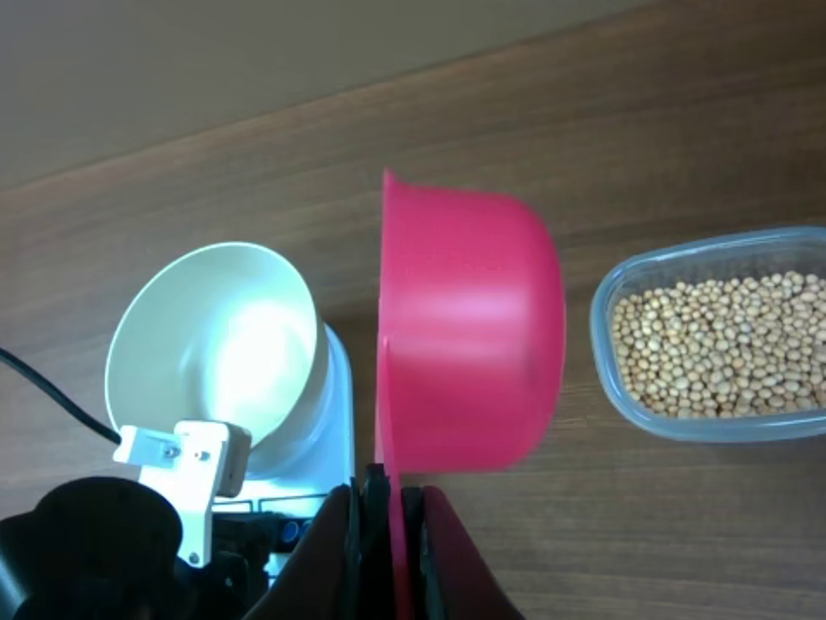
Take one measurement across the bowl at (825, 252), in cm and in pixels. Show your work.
Real span ≈ 12.3 cm
Edges: (745, 233), (772, 439)
Apparent span = √((772 - 745)² + (439 - 233)²) = 208 px
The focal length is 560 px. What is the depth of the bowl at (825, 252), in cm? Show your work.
Distance = focal length · real span / apparent span = 560 · 12.3 / 208 = 33.1 cm
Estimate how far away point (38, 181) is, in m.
0.696
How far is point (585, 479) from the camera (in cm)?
37.8
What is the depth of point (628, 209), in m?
0.446
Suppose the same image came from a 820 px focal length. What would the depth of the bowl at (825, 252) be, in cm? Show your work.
Distance = focal length · real span / apparent span = 820 · 12.3 / 208 = 48.5 cm
